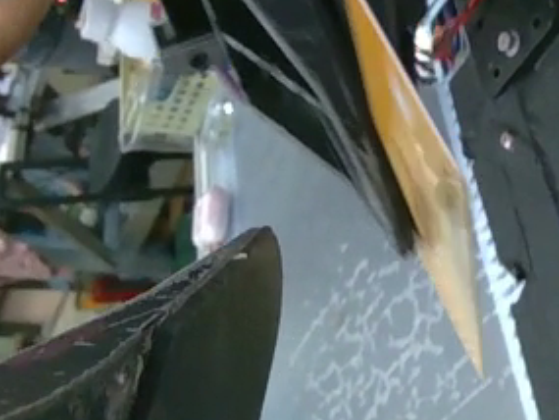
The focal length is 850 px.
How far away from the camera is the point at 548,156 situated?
411 mm

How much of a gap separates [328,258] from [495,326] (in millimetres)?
220

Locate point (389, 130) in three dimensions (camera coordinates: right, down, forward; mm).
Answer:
(24, -17, 184)

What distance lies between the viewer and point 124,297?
406.5cm

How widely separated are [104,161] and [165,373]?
3.08 m

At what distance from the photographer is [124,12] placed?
821 mm

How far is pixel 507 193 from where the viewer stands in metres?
0.44

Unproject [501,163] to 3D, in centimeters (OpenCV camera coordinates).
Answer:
(11.8, -2.4, 44.5)

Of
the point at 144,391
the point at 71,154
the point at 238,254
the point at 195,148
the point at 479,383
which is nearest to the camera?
the point at 144,391

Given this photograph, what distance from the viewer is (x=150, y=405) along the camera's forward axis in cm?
9.7

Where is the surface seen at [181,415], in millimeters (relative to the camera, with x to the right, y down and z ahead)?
(-10, 23, 106)

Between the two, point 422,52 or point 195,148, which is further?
point 195,148

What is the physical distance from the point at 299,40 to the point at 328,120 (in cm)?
3.2

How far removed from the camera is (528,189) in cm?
42.0

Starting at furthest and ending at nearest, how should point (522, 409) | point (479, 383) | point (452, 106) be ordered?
point (452, 106)
point (479, 383)
point (522, 409)

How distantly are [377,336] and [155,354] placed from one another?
1.532 feet

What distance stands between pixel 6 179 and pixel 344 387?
2.78 m

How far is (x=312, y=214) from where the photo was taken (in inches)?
26.85

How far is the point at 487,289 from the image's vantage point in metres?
0.45

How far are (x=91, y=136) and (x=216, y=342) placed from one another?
329.5 centimetres

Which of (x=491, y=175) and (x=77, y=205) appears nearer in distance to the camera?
(x=491, y=175)

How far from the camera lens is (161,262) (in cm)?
403.4

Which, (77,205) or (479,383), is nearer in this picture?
(479,383)
